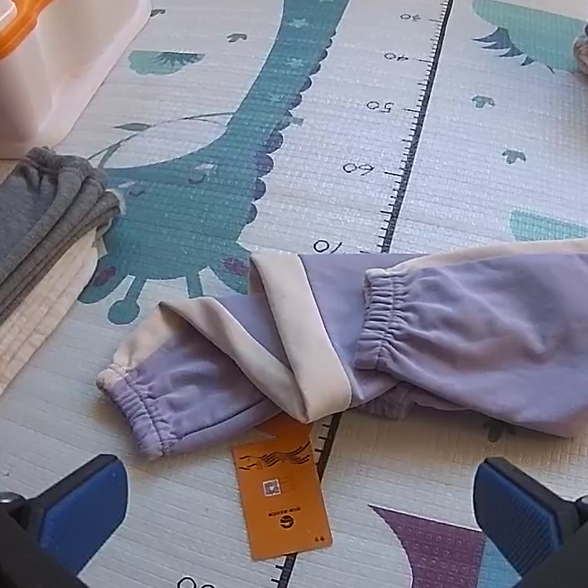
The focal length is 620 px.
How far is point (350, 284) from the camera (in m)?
0.472
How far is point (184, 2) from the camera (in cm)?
77.7
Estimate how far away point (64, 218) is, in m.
0.488
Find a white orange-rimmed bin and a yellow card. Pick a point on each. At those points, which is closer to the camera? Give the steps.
White orange-rimmed bin: pixel (1, 22), depth ≈ 50.5 cm
Yellow card: pixel (286, 518), depth ≈ 41.4 cm
Compare the depths: 41.4 < 50.5
Closer: yellow card
